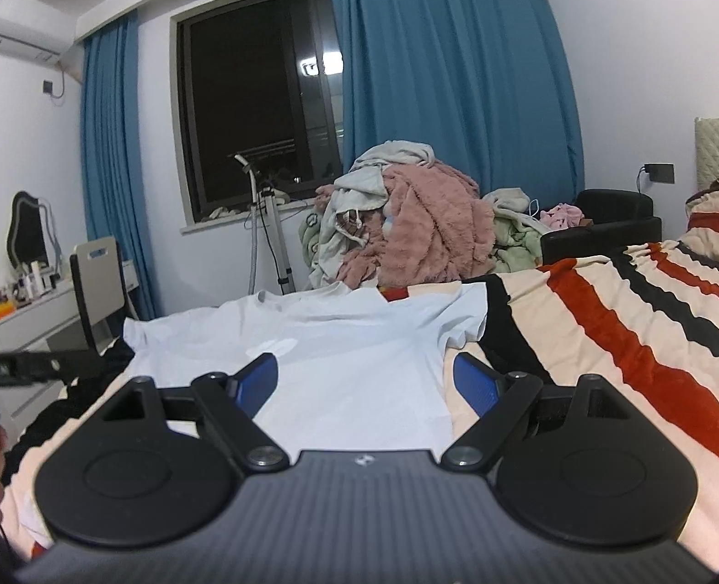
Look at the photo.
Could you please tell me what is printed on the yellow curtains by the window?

The curtains by the window are actually blue, and they look plain with no print.

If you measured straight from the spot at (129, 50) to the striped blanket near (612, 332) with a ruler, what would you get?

Looks like 2647 mm.

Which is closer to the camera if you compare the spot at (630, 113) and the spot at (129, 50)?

The spot at (630, 113).

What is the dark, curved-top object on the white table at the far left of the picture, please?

A tabletop mirror

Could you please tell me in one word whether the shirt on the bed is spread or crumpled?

Spread

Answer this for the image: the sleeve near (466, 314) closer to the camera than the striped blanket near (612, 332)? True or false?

False

